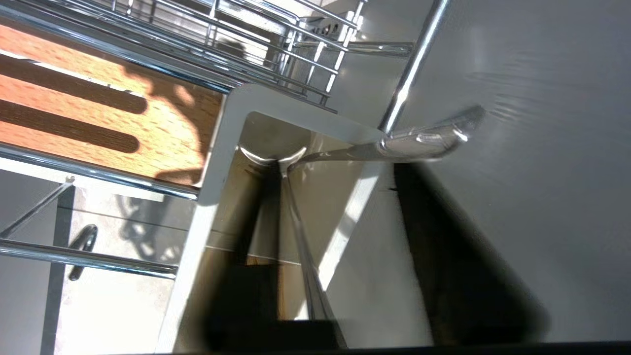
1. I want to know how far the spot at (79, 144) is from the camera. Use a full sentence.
Relative to the camera, the spot at (79, 144) sits at a depth of 17.0 centimetres.
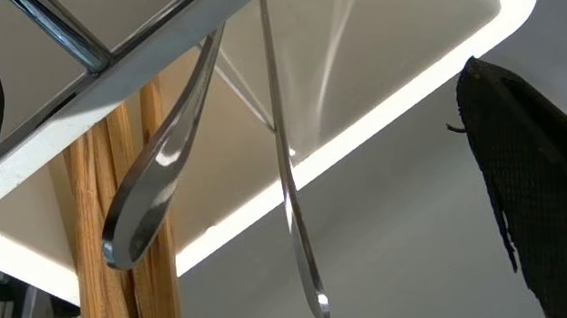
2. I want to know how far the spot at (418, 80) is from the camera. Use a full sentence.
Relative to the camera, the spot at (418, 80) sits at a depth of 18.2 centimetres.
